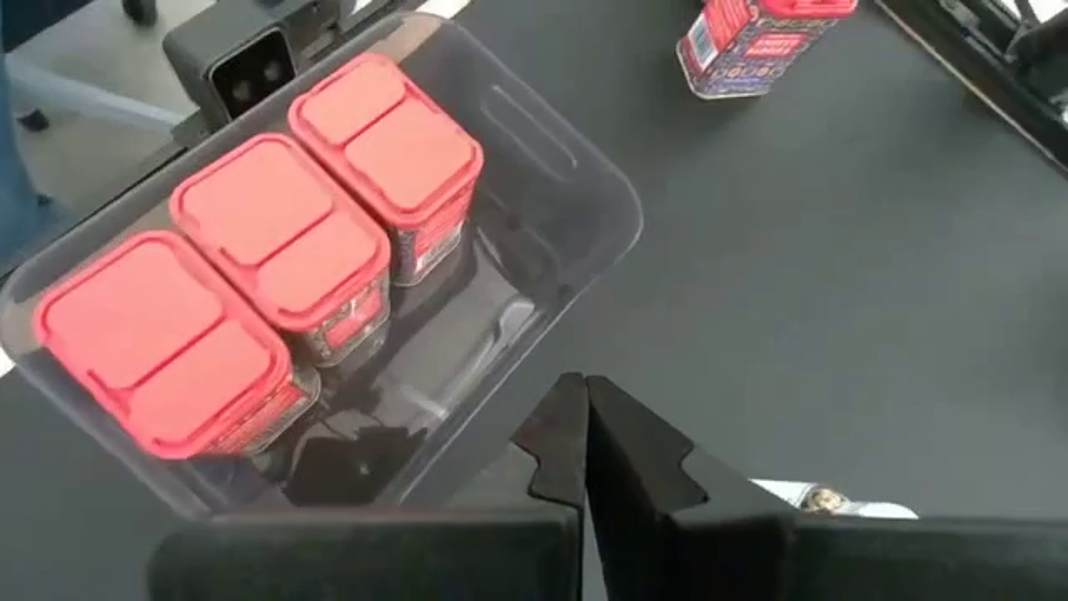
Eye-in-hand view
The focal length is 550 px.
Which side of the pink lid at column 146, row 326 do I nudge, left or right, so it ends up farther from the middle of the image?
right
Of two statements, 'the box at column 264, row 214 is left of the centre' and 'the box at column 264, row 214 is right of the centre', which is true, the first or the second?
the first
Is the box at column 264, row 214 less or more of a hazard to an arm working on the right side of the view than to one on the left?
less
